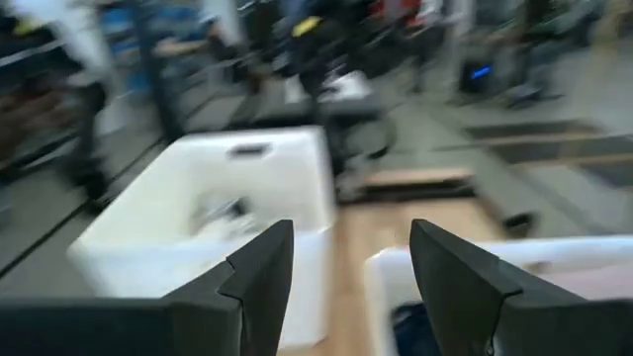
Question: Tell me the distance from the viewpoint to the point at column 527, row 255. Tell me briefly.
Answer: 13.0 inches, roughly.

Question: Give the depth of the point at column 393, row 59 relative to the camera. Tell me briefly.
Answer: Somewhere near 20.5 inches.

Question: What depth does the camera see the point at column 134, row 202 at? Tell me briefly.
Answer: It's 19.6 inches away.

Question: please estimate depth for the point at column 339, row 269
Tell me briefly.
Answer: Depth: 24.3 inches.

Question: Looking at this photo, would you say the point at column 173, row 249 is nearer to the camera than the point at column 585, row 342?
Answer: no

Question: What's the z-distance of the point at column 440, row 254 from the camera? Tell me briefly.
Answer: 3.2 inches, roughly.

